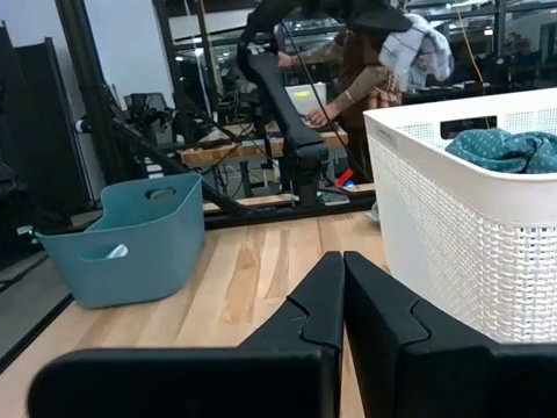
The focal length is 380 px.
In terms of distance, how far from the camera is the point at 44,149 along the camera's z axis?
3478mm

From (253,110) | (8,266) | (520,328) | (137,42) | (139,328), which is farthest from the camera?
(137,42)

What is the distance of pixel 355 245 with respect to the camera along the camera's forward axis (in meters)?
0.61

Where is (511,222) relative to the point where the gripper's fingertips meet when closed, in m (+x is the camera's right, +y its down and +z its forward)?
(0.088, -0.012, 0.059)

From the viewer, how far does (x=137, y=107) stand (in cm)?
201.8

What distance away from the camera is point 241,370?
3.5 cm

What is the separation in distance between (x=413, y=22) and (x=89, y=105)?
1.878 ft

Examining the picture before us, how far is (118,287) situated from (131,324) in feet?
0.19

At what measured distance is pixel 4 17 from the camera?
326.1 cm

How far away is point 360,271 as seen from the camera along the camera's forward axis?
0.09 metres

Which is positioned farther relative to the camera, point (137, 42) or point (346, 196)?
point (137, 42)

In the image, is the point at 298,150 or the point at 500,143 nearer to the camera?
the point at 500,143

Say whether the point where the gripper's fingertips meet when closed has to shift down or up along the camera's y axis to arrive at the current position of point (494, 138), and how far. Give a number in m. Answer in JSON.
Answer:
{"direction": "up", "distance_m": 0.082}

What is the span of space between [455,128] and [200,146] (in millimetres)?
1482

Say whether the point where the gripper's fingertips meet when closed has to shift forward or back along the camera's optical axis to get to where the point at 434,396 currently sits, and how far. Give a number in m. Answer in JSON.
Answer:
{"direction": "back", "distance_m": 0.063}

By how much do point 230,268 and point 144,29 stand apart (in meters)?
3.64

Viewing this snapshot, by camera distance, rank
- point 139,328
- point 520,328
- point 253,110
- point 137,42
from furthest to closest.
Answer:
point 137,42 → point 253,110 → point 139,328 → point 520,328

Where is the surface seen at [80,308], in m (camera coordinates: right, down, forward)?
(-0.275, 0.139, 0.554)

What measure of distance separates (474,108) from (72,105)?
12.861ft

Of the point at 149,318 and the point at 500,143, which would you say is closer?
the point at 500,143

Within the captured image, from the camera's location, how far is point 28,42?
3.40 m

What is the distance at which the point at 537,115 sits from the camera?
1.576 ft

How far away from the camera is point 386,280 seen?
0.08m

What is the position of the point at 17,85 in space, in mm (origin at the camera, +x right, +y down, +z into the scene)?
(-2126, -1015, 3291)

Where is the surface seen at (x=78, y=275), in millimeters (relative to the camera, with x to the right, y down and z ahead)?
(-258, 87, 514)

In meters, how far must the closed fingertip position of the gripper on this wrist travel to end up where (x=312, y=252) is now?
0.51

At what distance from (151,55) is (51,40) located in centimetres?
83.5
